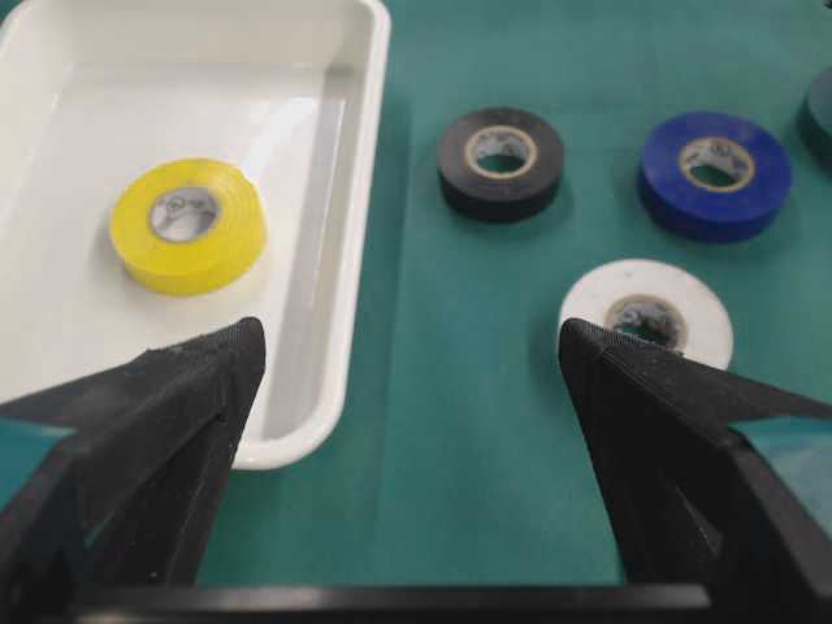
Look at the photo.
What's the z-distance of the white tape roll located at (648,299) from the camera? It's 38.4 centimeters away.
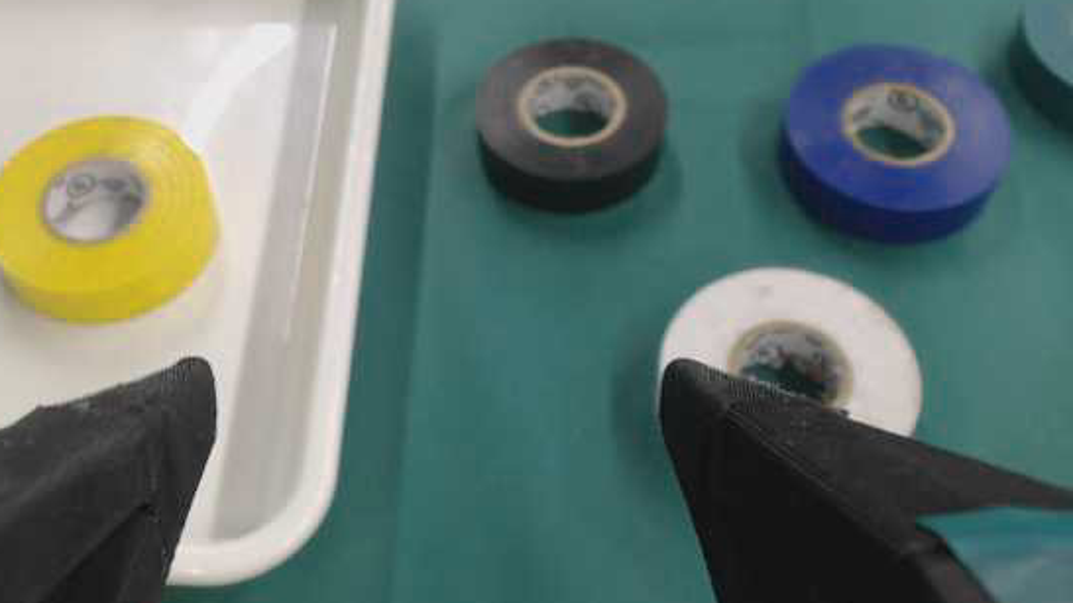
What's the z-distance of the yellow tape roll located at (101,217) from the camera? It's 43.2 centimeters away.
